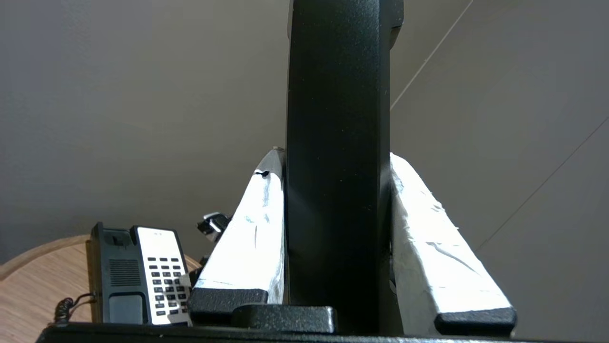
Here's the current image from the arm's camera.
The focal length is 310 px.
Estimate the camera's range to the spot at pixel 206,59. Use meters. ~0.629 m
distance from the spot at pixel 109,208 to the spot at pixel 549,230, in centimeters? ~105.9 cm
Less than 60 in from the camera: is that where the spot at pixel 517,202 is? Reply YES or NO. YES
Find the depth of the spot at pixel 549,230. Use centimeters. ~77.1 cm
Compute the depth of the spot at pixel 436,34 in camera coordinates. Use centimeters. ~101.2 cm
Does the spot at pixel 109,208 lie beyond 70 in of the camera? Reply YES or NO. NO
